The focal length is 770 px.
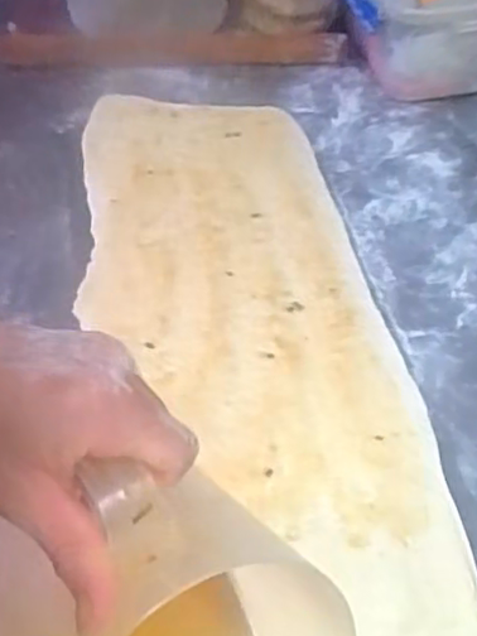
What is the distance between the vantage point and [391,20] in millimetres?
801

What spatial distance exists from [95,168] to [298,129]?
224mm

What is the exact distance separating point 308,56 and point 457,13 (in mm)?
195

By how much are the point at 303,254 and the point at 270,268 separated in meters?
0.035

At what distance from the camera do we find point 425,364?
649 mm

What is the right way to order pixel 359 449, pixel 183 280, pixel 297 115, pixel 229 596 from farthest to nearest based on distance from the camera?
pixel 297 115, pixel 183 280, pixel 359 449, pixel 229 596

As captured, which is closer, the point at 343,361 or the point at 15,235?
the point at 343,361

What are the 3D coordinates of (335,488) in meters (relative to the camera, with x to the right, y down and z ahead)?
(0.072, 0.128, 0.567)

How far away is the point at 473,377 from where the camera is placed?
63.8 centimetres

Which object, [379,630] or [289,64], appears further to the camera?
[289,64]

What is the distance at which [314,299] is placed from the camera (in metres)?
0.691

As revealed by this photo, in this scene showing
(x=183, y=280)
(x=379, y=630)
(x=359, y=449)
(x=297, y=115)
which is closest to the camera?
(x=379, y=630)

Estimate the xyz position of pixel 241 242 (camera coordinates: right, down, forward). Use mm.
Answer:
(4, -71, 745)

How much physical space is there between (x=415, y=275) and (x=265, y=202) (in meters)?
0.166

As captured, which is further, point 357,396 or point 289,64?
point 289,64

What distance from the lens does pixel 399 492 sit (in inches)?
22.05

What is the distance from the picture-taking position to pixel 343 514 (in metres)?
0.552

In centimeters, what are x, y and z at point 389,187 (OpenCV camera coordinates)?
(15.6, -13.4, 79.7)

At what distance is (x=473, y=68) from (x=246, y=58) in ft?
0.873

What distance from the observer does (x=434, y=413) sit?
612mm

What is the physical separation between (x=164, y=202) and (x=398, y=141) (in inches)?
10.51

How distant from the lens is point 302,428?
603 millimetres

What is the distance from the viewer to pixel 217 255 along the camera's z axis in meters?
0.733
